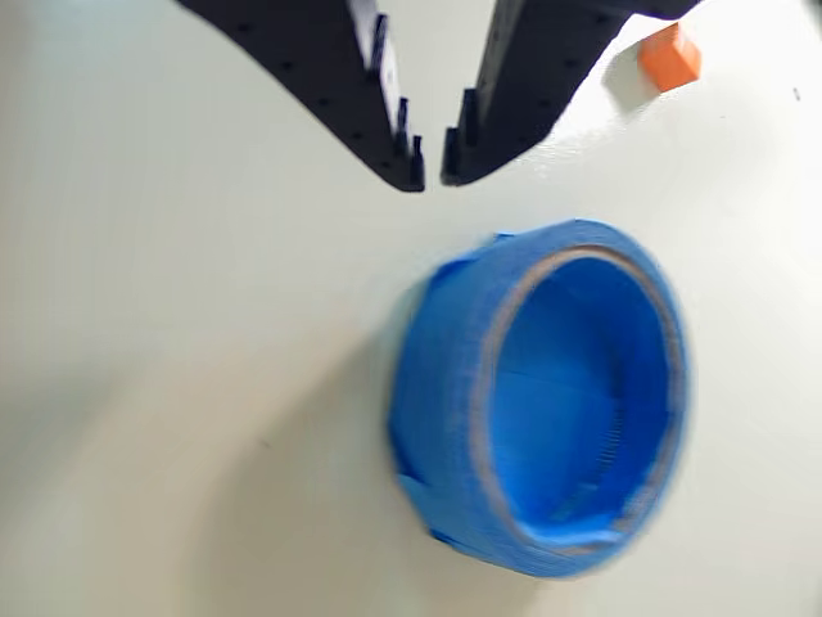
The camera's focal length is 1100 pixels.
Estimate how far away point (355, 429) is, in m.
0.169
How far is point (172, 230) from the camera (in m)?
0.149
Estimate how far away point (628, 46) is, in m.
0.220
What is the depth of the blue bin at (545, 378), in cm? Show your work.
True size ~ 5.9 cm
Edge pixels: (492, 563), (592, 221)
Size in the image = sqrt((592 - 492)**2 + (563 - 221)**2) = 356 px
Depth = focal length * true size / size in the image = 1100 * 5.9 / 356 = 18.2 cm
